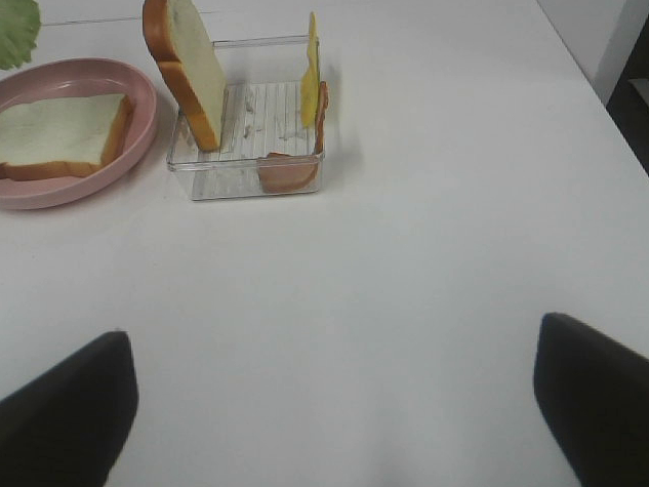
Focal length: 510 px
- which of the point at (152,352) and the point at (609,437) does the camera see from farther away
Reply in plain English.
- The point at (152,352) is more distant.
- Nearer to camera: the point at (316,361), or the point at (202,146)? Reply in plain English.
- It looks like the point at (316,361) is nearer.
- What's the depth of the point at (21,218) in this frame? Reply in plain English.
- Approximately 457mm.
- How far back from the lens is the point at (578,152)? Reply in plain English.
- 467mm or so.
- For this image, determine the depth of the point at (504,161). Reply in plain English.
- Looks like 465mm.
- Checking: how far is the point at (578,152) from the point at (609,437)? Reply in plain English.
- The distance is about 430mm.
